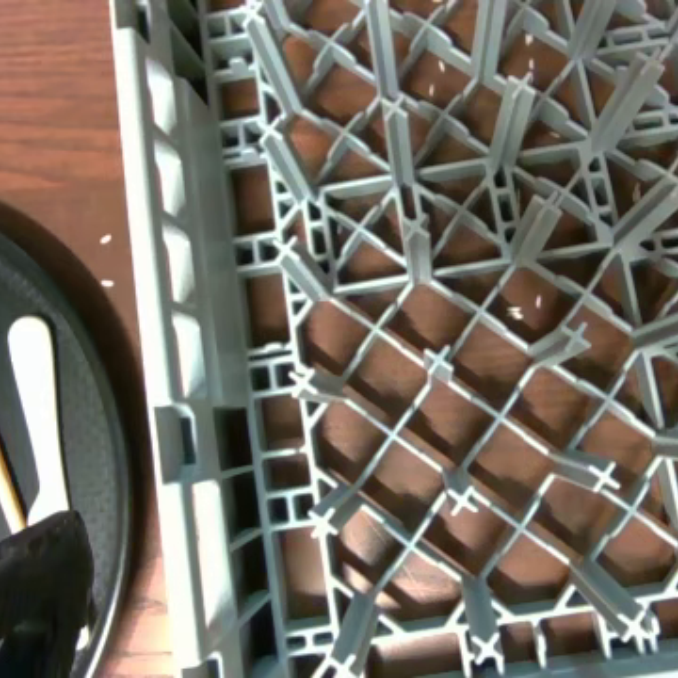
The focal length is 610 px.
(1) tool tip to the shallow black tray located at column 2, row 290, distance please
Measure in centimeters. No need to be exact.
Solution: Around 33 centimeters.
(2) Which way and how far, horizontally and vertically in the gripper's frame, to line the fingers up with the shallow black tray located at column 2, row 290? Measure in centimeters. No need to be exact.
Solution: 22 centimeters to the left; 5 centimeters down.
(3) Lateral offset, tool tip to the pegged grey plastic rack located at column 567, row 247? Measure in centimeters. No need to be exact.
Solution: 9 centimeters to the right.
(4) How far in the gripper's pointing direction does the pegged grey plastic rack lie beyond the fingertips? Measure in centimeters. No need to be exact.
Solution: Around 24 centimeters.
